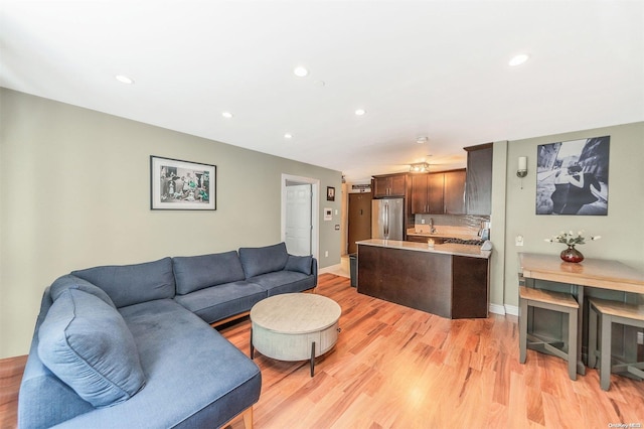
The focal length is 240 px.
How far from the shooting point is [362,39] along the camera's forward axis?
4.45 ft

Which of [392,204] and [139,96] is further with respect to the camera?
[392,204]

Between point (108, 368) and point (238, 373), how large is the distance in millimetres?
619

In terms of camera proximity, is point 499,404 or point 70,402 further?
point 499,404

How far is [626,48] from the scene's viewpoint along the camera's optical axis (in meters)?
1.40

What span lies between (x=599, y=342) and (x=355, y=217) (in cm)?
559

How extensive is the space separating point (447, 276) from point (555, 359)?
1172mm

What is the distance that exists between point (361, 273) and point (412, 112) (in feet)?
8.51

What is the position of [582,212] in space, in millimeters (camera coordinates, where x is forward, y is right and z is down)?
(2754, 3016, -18)

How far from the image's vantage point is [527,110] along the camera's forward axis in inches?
88.2

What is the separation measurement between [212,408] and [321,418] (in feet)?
2.47

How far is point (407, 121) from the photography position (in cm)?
251

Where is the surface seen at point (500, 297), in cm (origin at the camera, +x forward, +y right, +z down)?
(324, 244, 113)

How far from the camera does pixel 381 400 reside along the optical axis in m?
1.72

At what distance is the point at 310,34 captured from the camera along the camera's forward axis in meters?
1.32

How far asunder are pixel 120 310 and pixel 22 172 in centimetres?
143

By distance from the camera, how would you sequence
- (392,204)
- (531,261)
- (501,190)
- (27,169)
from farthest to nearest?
(392,204) → (501,190) → (531,261) → (27,169)

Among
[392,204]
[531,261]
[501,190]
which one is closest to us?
[531,261]

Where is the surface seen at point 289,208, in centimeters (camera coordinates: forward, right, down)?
(518, -71, -12)

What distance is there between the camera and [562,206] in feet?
9.36

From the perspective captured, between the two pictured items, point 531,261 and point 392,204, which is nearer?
point 531,261

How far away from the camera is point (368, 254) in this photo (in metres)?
3.89

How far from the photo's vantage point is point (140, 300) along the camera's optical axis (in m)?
2.35
